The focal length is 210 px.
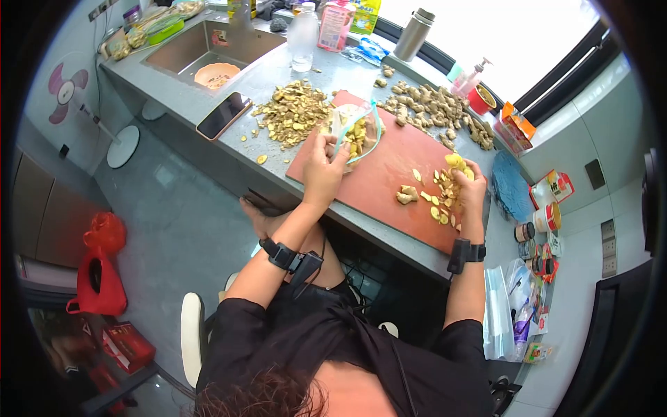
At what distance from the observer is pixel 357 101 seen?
520mm

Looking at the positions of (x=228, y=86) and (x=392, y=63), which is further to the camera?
(x=392, y=63)

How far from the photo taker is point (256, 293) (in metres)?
0.306

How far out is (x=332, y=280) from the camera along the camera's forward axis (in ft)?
1.781

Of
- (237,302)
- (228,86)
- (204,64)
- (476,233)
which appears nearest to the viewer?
(237,302)

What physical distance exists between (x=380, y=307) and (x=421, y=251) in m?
0.771

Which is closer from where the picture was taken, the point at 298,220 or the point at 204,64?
the point at 298,220

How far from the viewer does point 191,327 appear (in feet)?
1.383

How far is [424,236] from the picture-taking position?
1.459 feet

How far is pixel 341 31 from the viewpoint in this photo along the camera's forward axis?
52.3 centimetres

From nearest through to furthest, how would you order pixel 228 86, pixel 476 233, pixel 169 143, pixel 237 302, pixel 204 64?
pixel 237 302 → pixel 476 233 → pixel 228 86 → pixel 204 64 → pixel 169 143

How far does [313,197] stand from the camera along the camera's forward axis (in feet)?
1.134

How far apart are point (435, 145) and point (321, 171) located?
382 mm

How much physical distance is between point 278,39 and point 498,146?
0.994 meters

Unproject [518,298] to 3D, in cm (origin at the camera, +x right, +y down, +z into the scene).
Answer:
(57.0, 29.3, 42.3)

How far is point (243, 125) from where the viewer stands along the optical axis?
447 millimetres

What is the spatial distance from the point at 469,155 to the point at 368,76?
65.0 centimetres

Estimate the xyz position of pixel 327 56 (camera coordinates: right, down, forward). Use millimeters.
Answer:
(-24, -495, 590)

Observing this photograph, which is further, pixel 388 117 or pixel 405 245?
pixel 388 117

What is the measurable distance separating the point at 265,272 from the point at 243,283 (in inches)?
1.70

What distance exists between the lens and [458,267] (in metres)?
0.340

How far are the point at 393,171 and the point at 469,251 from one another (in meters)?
0.249

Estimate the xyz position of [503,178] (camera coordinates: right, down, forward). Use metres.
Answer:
(0.628, -0.093, 0.604)
